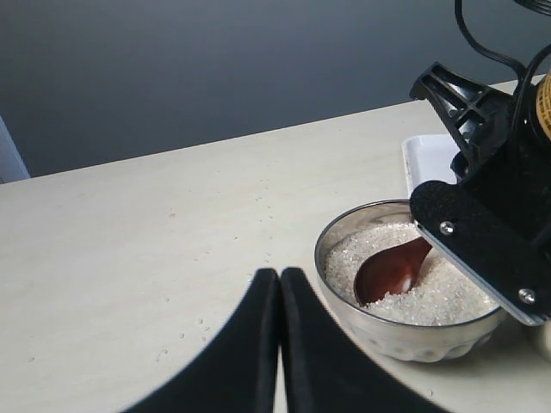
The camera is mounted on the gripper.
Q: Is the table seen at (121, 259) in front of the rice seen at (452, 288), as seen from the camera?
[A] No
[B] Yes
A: A
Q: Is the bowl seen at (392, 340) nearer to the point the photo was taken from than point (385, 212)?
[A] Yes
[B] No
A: A
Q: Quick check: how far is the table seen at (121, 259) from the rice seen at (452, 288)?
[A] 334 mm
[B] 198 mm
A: A
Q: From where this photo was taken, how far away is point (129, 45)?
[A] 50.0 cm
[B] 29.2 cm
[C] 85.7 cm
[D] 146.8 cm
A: C
